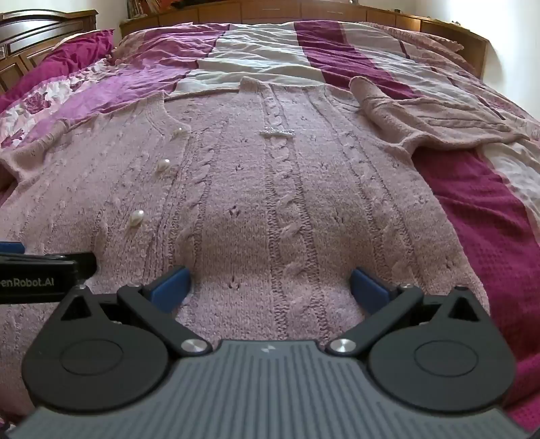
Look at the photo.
- Which one is more in the foreground, the surface at <326, 63> or the surface at <176, 91>?
A: the surface at <176, 91>
B: the surface at <326, 63>
- A
- Need to know the nearer one: the surface at <380, 231> or the surface at <464, 140>.
A: the surface at <464, 140>
B: the surface at <380, 231>
- B
- Check which of the surface at <297, 326> and the surface at <336, 266> is farther from the camera.
A: the surface at <336, 266>
B: the surface at <297, 326>
- A
